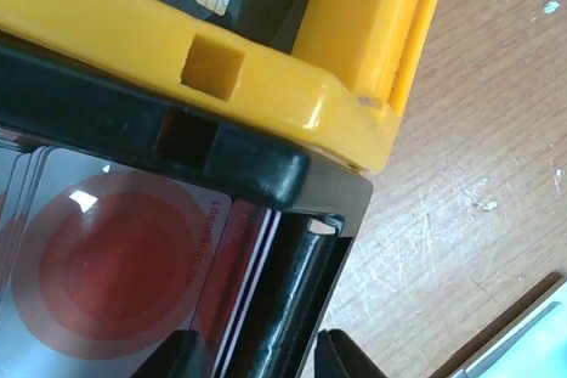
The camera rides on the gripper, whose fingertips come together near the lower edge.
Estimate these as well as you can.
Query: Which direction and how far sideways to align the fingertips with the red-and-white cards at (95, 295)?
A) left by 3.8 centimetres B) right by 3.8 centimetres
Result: A
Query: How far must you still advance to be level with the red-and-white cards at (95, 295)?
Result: 1.8 centimetres
